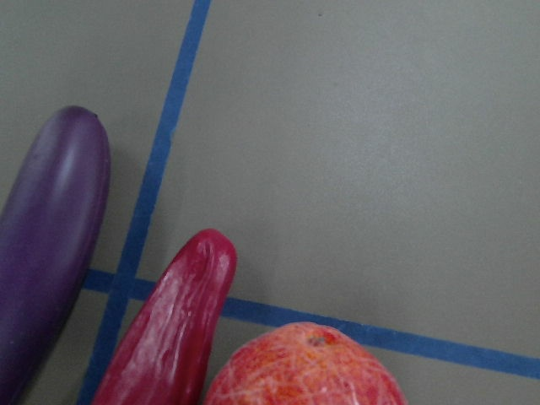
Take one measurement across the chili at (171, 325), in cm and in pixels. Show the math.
Physical span: about 3.5 cm
Edge pixels: (139, 310), (212, 344)
Apparent span = sqrt((212 - 139)^2 + (344 - 310)^2) = 81 px
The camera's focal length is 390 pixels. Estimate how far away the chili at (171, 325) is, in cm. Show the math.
Distance from the camera = focal length * physical span / apparent span = 390 * 3.5 / 81 = 16.9 cm
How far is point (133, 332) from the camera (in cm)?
16.4
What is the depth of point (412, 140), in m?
0.226
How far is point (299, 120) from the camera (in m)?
0.225
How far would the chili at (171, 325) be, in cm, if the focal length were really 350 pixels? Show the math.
Distance from the camera = focal length * physical span / apparent span = 350 * 3.5 / 81 = 15.1 cm
